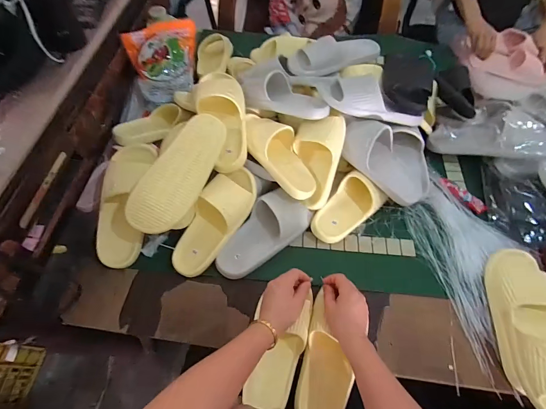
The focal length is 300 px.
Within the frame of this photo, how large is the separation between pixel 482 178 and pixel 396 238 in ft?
0.915

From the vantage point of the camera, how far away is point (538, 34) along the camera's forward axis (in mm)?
1056

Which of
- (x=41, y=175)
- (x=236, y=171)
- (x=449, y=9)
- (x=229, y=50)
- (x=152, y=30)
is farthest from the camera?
(x=449, y=9)

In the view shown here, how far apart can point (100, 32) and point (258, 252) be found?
22.10 inches

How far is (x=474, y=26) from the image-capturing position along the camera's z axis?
98.3 centimetres

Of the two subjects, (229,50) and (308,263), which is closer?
(308,263)

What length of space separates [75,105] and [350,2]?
1037 mm

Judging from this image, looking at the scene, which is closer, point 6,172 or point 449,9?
point 6,172

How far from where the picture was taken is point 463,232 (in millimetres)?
667

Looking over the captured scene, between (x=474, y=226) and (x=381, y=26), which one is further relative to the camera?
(x=381, y=26)

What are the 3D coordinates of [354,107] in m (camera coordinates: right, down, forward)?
(0.183, -0.217, 0.674)

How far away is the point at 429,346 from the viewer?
0.569 m

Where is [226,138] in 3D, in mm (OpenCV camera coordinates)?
(-100, -144, 653)

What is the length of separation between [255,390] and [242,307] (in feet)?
0.488

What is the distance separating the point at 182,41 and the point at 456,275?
2.732ft

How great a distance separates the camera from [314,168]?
693 mm

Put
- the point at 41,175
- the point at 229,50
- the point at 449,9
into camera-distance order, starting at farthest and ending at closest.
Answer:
the point at 449,9
the point at 229,50
the point at 41,175

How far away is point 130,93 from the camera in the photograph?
0.757 m

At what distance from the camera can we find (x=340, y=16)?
1.162 meters

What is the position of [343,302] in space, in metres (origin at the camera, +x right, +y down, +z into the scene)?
(0.119, 0.166, 0.513)

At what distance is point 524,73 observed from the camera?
3.170 feet

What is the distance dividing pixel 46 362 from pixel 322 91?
1.188 m

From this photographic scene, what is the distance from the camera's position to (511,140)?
0.698 m
